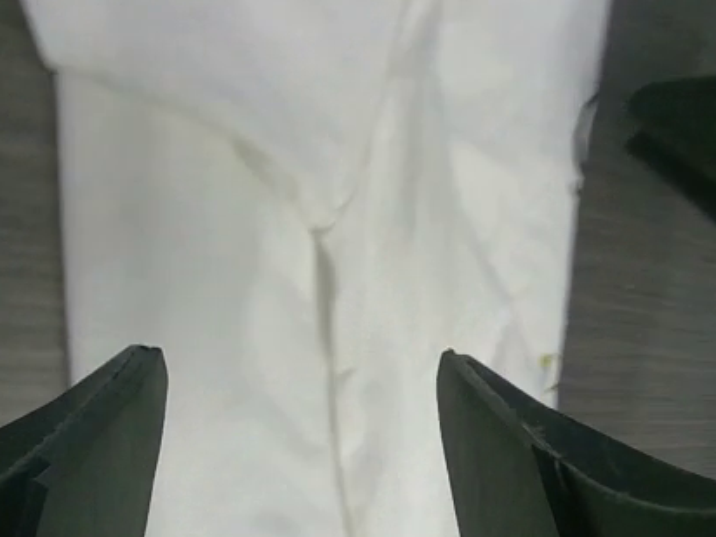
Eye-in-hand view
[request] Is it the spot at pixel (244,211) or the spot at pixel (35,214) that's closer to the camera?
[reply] the spot at pixel (35,214)
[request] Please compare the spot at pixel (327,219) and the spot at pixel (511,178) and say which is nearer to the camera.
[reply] the spot at pixel (327,219)
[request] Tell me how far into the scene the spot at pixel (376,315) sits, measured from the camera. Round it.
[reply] around 29 centimetres
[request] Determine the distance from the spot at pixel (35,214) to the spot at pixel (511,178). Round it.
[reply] around 20 centimetres
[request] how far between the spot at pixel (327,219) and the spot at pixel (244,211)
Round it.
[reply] around 3 centimetres
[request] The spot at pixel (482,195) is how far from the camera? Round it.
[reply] around 31 centimetres
